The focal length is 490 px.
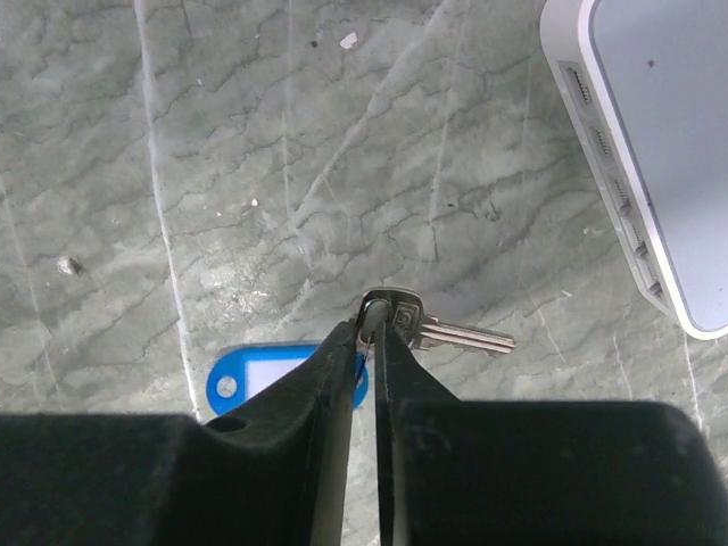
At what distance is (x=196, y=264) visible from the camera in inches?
5.64

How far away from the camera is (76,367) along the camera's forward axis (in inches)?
6.14

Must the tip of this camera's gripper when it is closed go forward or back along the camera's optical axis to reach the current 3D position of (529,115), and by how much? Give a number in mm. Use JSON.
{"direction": "back", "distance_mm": 20}

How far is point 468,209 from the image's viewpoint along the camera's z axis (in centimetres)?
14.0

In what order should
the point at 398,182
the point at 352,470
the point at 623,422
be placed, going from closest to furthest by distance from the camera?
1. the point at 623,422
2. the point at 352,470
3. the point at 398,182

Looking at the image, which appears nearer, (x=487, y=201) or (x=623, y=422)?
(x=623, y=422)

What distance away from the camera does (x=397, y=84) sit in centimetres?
12.5

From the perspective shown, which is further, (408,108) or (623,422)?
(408,108)

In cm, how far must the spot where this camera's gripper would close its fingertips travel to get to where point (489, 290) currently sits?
4.0

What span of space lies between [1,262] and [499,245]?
141mm

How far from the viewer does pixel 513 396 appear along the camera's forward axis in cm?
17.0

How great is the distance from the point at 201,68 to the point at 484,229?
0.086 metres

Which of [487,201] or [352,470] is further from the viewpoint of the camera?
[487,201]

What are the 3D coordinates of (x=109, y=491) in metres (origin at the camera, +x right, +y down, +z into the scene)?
(-0.016, 0.014, 0.031)

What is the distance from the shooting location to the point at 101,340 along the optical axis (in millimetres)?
152

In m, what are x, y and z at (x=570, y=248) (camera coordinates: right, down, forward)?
(0.063, -0.007, 0.147)

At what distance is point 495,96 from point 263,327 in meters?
0.094

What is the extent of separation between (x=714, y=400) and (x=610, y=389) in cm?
4.4

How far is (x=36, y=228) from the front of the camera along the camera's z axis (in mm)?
137

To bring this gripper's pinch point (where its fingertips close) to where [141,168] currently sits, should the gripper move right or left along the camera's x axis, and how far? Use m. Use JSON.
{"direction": "left", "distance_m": 0.059}

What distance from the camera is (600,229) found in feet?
0.474

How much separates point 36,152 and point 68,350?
60 mm

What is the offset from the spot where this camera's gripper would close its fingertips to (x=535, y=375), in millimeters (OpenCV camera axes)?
(58, 17, 17)

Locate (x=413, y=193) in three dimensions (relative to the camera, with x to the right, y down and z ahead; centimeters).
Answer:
(1.4, -2.2, 13.7)

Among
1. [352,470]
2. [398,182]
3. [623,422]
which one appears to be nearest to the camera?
[623,422]

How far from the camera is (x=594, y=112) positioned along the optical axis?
0.113 m

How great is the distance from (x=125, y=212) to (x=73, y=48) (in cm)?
4.1
